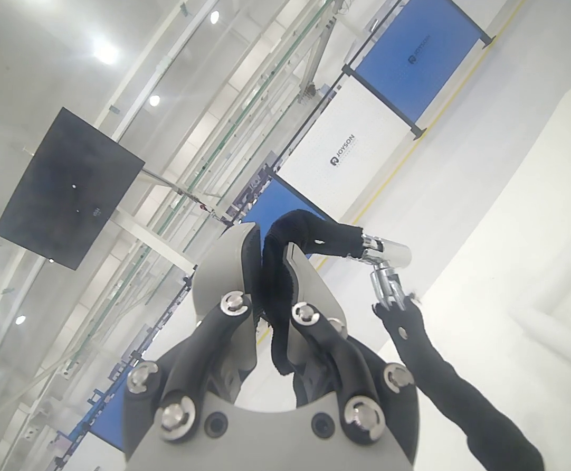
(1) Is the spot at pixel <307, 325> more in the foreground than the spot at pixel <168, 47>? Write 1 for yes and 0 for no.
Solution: 1
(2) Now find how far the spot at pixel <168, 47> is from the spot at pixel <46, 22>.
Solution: roughly 5.5 feet
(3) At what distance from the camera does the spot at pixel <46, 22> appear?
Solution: roughly 10.0 feet
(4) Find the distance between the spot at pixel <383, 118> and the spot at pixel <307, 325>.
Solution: roughly 11.4 feet
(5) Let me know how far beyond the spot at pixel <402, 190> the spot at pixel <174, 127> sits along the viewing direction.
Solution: roughly 8.7 feet
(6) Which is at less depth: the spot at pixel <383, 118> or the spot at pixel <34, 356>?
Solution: the spot at pixel <383, 118>
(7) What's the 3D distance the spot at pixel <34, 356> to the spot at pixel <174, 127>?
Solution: roughly 17.9 feet
